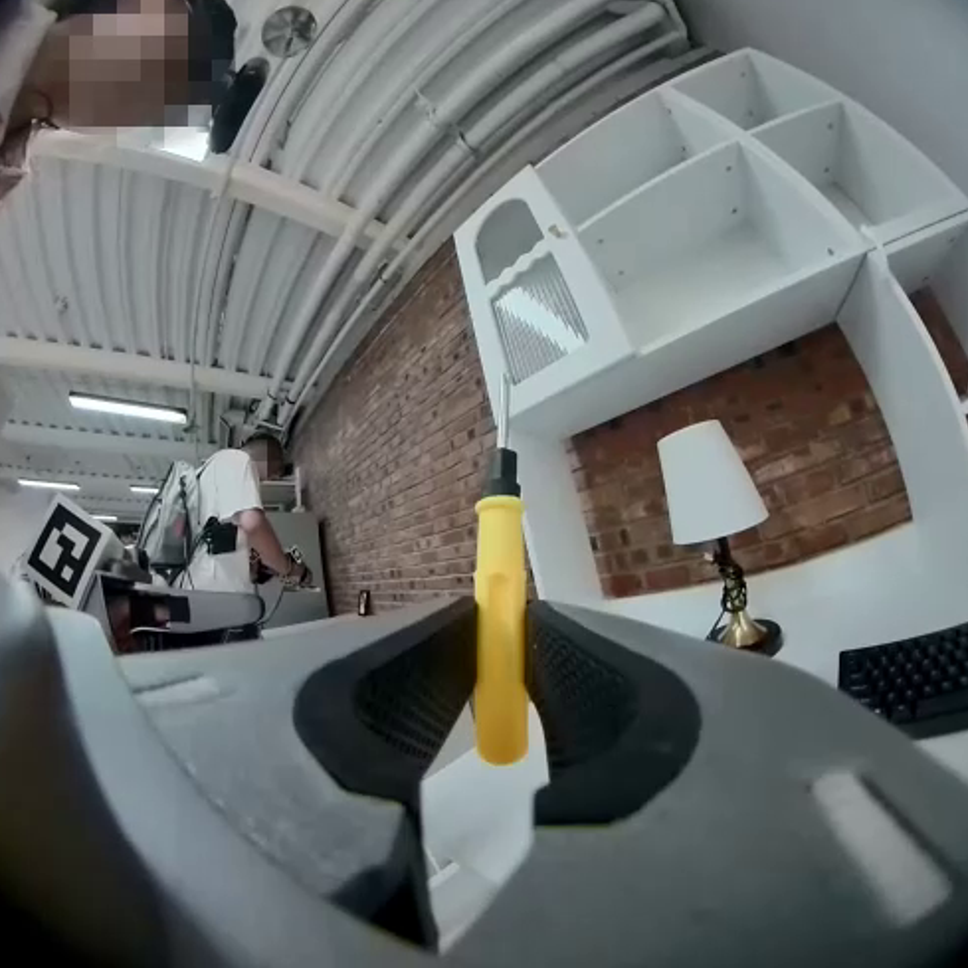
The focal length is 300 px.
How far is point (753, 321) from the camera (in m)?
0.383
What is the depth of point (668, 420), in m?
0.682
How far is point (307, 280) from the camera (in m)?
1.675
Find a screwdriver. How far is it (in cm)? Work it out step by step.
Location: (501, 547)
Opposite edges: (476, 570), (525, 570)
Size in the image = 525 − 476 = 49 px
Real size ≈ 1.9 cm
Distance = focal length × real size ÷ size in the image = 300 × 1.9 ÷ 49 = 11.6 cm
